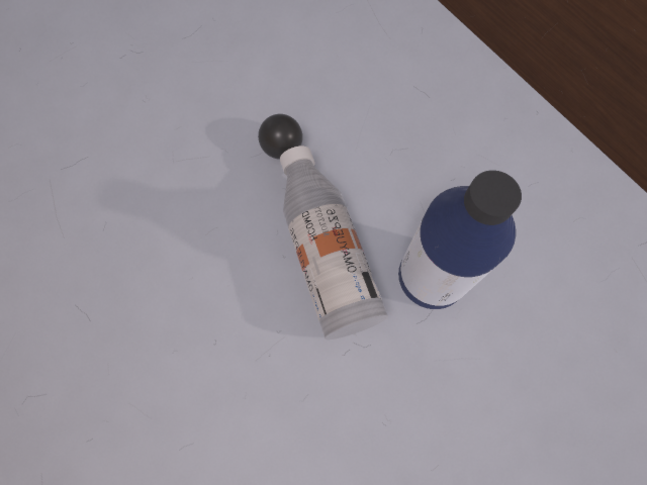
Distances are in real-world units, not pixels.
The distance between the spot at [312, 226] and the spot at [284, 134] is 0.101 m.
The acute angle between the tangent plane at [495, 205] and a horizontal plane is 0 degrees.
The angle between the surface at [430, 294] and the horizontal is 90 degrees.
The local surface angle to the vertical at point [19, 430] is 90 degrees.
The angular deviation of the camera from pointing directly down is 20 degrees.
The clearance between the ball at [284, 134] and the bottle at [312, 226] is 0.006 m.
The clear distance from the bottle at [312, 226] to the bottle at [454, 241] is 0.026 m.
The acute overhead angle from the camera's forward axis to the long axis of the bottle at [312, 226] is 20 degrees.
